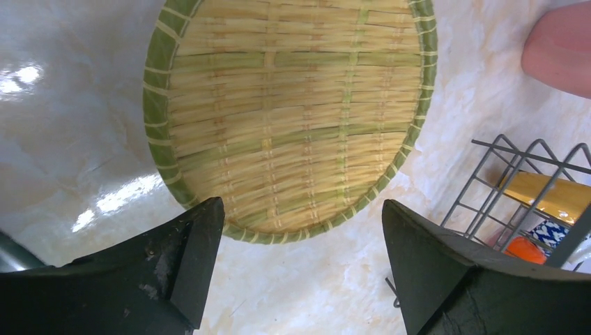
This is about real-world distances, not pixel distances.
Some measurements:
* **Euclidean distance point <327, 88> to point <403, 41>:** 5.6 cm
* **Euclidean distance point <404, 128> to point <59, 250>:** 21.6 cm
* **Euclidean distance point <352, 77> to point <315, 198>:** 8.2 cm
* **closer to camera (point <315, 198> vs point <48, 69>):** point <48, 69>
* **camera-to-point <404, 128> distance:** 21.3 cm
* **point <59, 250> or point <403, 41> farther away:** point <403, 41>
* **lens-to-point <327, 88> distance:** 17.6 cm
* **camera depth of point <352, 77>:** 18.1 cm
